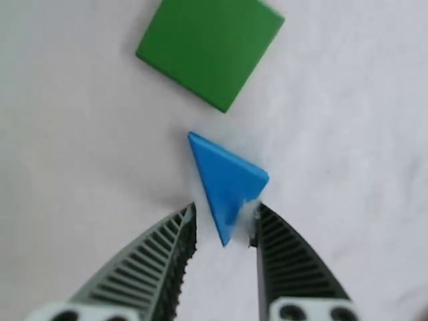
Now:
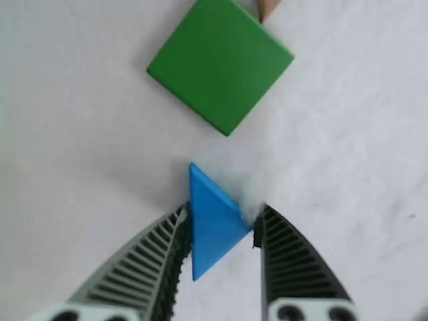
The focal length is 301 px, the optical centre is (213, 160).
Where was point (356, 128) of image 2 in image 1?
[358, 87]
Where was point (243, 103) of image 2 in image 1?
[236, 74]
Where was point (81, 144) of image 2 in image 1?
[83, 136]
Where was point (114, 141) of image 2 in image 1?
[114, 129]
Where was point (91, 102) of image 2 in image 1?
[86, 93]
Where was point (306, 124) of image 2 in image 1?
[305, 89]
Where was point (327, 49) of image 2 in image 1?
[318, 8]
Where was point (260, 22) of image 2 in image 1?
out of view
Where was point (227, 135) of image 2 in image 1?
[224, 111]
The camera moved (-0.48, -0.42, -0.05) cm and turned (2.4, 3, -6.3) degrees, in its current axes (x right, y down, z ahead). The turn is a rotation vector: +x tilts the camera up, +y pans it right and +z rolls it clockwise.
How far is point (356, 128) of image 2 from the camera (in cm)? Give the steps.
Same point in image 1: (358, 87)
Lens distortion: small
Corrected for the turn = (358, 87) rotated by (-2.4, -3, 6.3) degrees = (344, 117)
Shift in x = 344 - 356 = -12 px
Pixels from centre = 344 - 213 = 131 px
Depth = (focal length * move right - pixels from centre * move ahead) / shift = (301 * (-0.48) - 131 * (-0.05)) / (-12) = (-144.48 - (-6.55)) / (-12) = -137.93 / (-12) = 11.5 cm
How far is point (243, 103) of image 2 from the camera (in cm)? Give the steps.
Same point in image 1: (236, 74)
Lens distortion: small
Corrected for the turn = (236, 74) rotated by (-2.4, -3, 6.3) degrees = (229, 90)
Shift in x = 229 - 243 = -14 px
Pixels from centre = 229 - 213 = 16 px
Depth = (focal length * move right - pixels from centre * move ahead) / shift = (301 * (-0.48) - 16 * (-0.05)) / (-14) = (-144.48 - (-0.8)) / (-14) = -143.68 / (-14) = 10.3 cm
